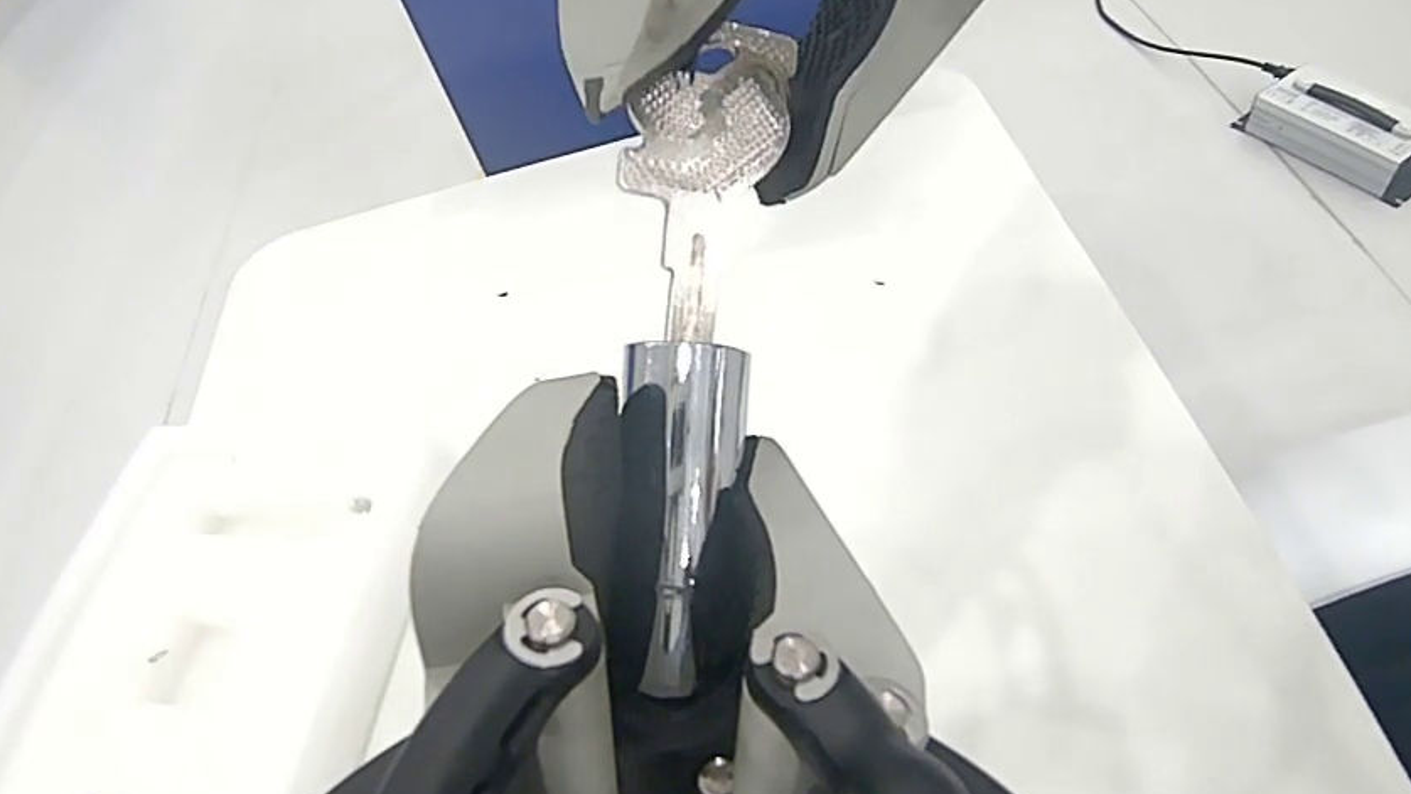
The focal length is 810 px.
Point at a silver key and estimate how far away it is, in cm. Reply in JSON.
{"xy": [710, 127], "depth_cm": 11.5}
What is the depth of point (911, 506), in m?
0.404
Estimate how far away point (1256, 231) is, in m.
1.228
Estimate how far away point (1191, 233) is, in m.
1.253
